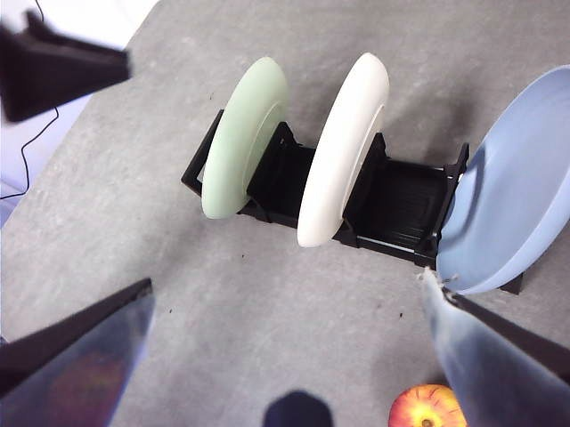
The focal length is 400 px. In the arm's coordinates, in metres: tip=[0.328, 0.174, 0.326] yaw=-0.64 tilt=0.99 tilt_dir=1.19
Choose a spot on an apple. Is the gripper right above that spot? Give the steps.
Apple: at (427, 408)
Where the gripper would land: (402, 399)
Gap right in the picture ≈ 0.019 m
Gap up in the picture ≈ -0.008 m
Picture right, in the arm's axes = (cos(yaw), sin(yaw)) = (cos(-0.64), sin(-0.64)) = (0.802, -0.597)
Picture up, in the arm's axes = (-sin(yaw), cos(yaw)) = (0.597, 0.802)
Move = gap right × picture right + gap up × picture up = 0.019 × (0.802, -0.597) + (-0.008) × (0.597, 0.802) = (0.010, -0.018) m
Goal = tip + move = (0.328, 0.174) + (0.010, -0.018) = (0.338, 0.156) m
Length of the move = √(0.010² + (-0.018)²) = 0.021 m
Lined up (within 0.02 m)? 0.021 ≥ 0.02, so no
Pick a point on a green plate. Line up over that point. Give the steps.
Green plate: at (245, 133)
Where the gripper would land: (402, 399)
Gap right in the picture ≈ -0.103 m
Gap up in the picture ≈ 0.231 m
Picture right, in the arm's axes = (cos(yaw), sin(yaw)) = (cos(-0.64), sin(-0.64)) = (0.802, -0.597)
Picture up, in the arm's axes = (-sin(yaw), cos(yaw)) = (0.597, 0.802)
Move = gap right × picture right + gap up × picture up = -0.103 × (0.802, -0.597) + 0.231 × (0.597, 0.802) = (0.055, 0.247) m
Goal = tip + move = (0.328, 0.174) + (0.055, 0.247) = (0.383, 0.421) m
Length of the move = √(0.055² + 0.247²) = 0.253 m
Lined up to begin with (within 0.02 m)? 0.253 ≥ 0.02, so no
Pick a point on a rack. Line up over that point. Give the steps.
Rack: at (401, 209)
Where the gripper would land: (402, 399)
Gap right in the picture ≈ 0.023 m
Gap up in the picture ≈ 0.202 m
Picture right, in the arm's axes = (cos(yaw), sin(yaw)) = (cos(-0.64), sin(-0.64)) = (0.802, -0.597)
Picture up, in the arm's axes = (-sin(yaw), cos(yaw)) = (0.597, 0.802)
Move = gap right × picture right + gap up × picture up = 0.023 × (0.802, -0.597) + 0.202 × (0.597, 0.802) = (0.139, 0.148) m
Goal = tip + move = (0.328, 0.174) + (0.139, 0.148) = (0.467, 0.322) m
Length of the move = √(0.139² + 0.148²) = 0.203 m
Lined up to begin with (within 0.02 m)? 0.203 ≥ 0.02, so no
